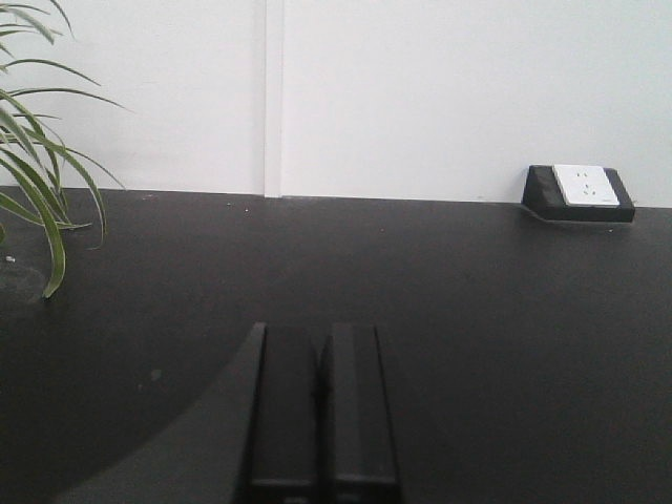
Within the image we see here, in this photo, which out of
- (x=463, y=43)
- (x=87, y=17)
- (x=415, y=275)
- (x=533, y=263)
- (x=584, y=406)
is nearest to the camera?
(x=584, y=406)

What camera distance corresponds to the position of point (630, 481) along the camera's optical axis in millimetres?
321

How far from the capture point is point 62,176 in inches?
31.71

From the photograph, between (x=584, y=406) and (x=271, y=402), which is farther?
(x=584, y=406)

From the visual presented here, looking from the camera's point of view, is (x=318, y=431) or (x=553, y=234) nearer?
(x=318, y=431)

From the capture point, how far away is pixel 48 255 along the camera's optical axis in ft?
1.923

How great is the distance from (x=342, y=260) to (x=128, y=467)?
1.815 ft

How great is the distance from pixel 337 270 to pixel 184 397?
10.16 inches

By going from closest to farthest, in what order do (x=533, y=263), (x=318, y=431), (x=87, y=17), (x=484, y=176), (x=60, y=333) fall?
1. (x=318, y=431)
2. (x=60, y=333)
3. (x=533, y=263)
4. (x=87, y=17)
5. (x=484, y=176)

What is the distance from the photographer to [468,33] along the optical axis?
2.594 ft

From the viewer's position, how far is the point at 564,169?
857mm

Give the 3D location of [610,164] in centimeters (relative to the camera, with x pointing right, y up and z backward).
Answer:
(48.1, 11.1, -88.4)

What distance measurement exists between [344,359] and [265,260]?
511 mm

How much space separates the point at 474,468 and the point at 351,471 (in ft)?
0.980

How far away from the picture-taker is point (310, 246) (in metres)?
0.657

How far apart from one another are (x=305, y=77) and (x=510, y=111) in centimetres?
33.3

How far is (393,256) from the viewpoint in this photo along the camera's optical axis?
64.0cm

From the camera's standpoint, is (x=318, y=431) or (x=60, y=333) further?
(x=60, y=333)

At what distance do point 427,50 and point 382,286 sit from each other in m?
0.416

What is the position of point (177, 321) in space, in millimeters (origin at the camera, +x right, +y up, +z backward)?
(-131, -82, -469)

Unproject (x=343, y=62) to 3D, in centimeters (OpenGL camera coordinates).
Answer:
(2.9, 25.4, -78.9)

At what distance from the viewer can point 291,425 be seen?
0.285 ft

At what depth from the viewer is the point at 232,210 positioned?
2.510ft
